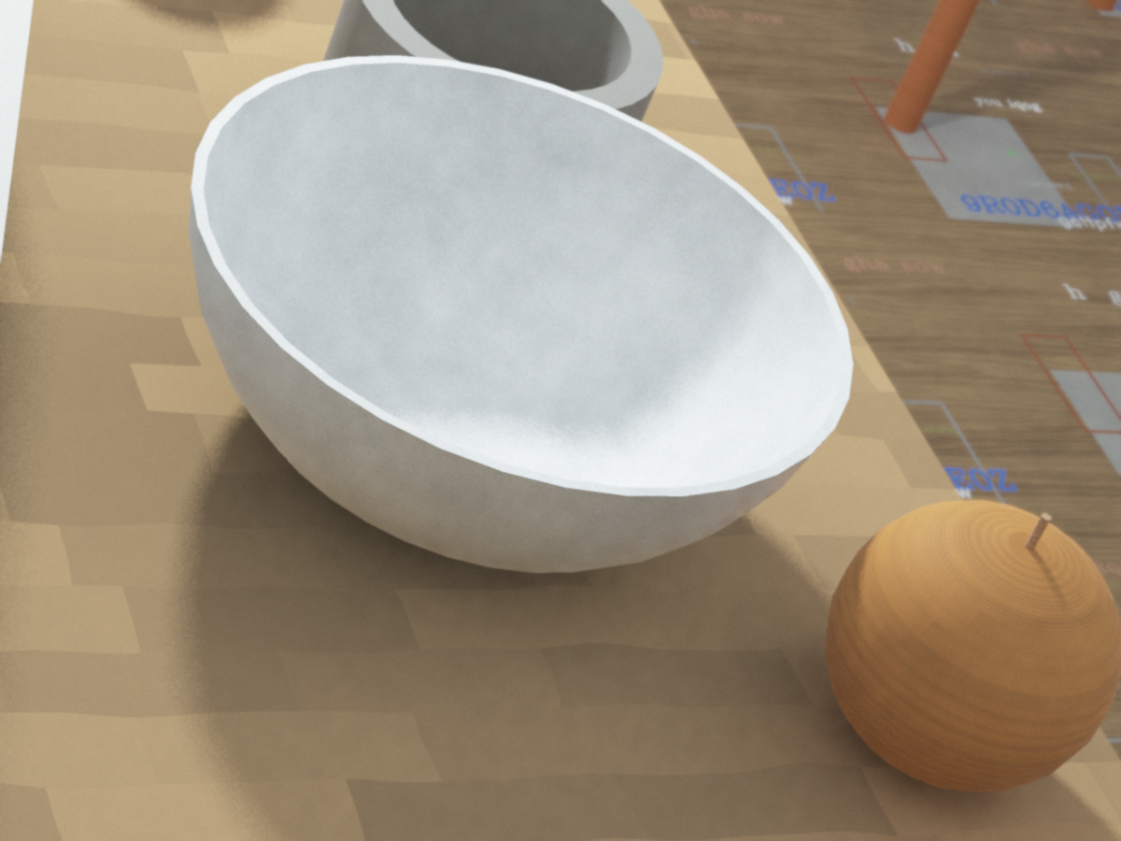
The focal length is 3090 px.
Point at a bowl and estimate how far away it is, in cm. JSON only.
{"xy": [506, 313], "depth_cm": 86.2}
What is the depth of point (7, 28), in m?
0.689
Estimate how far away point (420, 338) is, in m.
0.851
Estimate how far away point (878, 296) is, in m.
2.223
